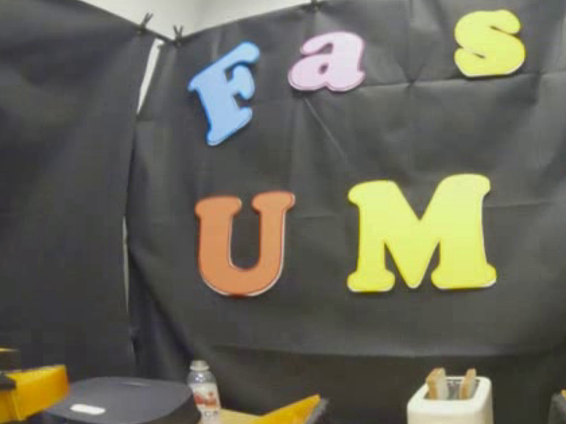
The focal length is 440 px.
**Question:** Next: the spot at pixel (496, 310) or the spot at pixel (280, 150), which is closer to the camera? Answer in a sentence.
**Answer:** Of the two, the spot at pixel (496, 310) and the spot at pixel (280, 150), the one nearest the camera is the spot at pixel (496, 310).

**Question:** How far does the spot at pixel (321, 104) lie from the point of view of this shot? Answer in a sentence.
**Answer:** The camera is separated from the spot at pixel (321, 104) by 1.22 meters.

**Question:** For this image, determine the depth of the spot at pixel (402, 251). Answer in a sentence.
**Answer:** The camera is separated from the spot at pixel (402, 251) by 1.00 meters.

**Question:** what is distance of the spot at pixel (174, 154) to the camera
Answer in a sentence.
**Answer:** The z-distance from the camera to the spot at pixel (174, 154) is 1.40 meters.

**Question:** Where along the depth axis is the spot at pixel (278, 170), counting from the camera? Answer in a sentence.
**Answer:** From the viewpoint of this photo, the spot at pixel (278, 170) is 1.21 meters away.

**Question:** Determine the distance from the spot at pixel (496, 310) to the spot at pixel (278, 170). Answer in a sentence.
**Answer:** Going straight from the spot at pixel (496, 310) to the spot at pixel (278, 170) covers 0.71 meters.

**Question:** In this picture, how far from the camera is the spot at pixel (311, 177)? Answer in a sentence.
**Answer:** The spot at pixel (311, 177) is at a depth of 1.16 meters.

